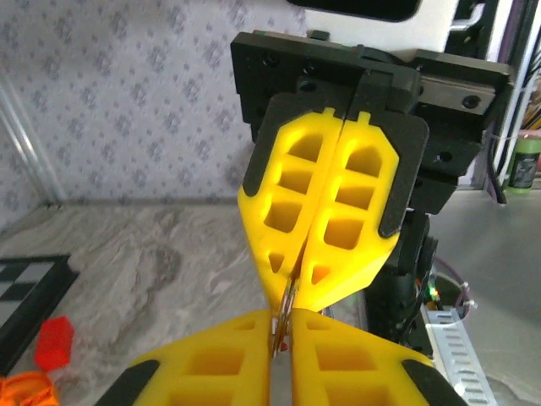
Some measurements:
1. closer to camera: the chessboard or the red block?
The red block
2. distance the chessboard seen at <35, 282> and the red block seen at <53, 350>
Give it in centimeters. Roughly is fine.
14 cm
